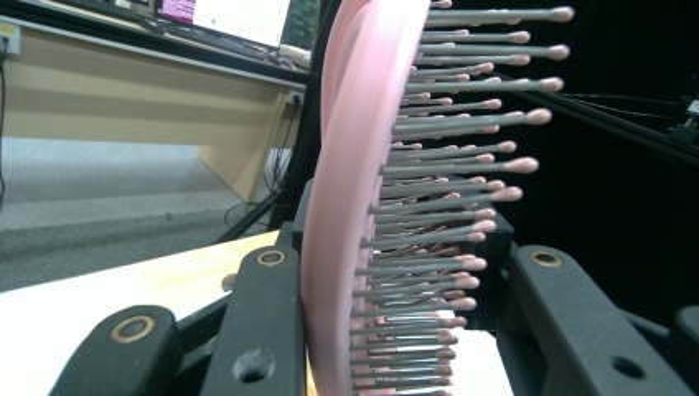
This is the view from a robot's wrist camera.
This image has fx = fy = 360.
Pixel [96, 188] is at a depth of 1.60m.
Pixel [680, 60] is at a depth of 0.89m.
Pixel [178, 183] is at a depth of 1.88m.
